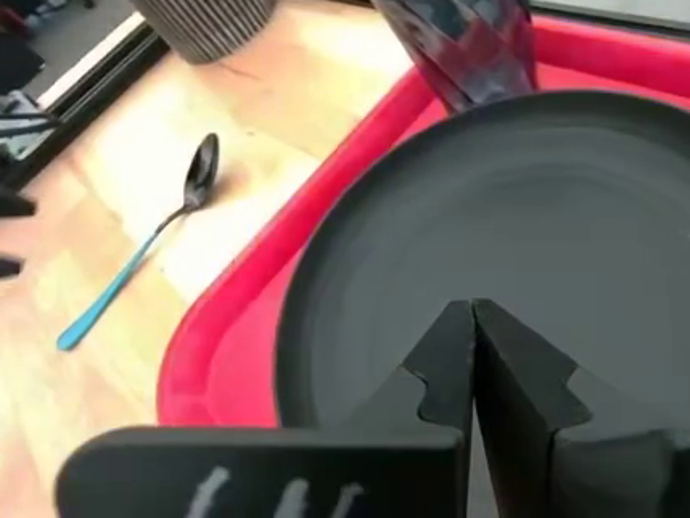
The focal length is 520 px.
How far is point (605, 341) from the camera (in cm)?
23.5
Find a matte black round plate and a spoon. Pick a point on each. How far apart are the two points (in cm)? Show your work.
Matte black round plate: at (578, 205), depth ~ 27.8 cm
Spoon: at (201, 171), depth ~ 41.7 cm
Gap across the image ~ 26.2 cm
Depth gap = 41.7 - 27.8 = 13.9 cm
Total distance = sqrt(gap across the image**2 + depth gap**2) = sqrt(26.2**2 + 13.9**2) = 29.7 cm
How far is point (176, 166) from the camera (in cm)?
47.2
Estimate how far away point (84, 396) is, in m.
0.36
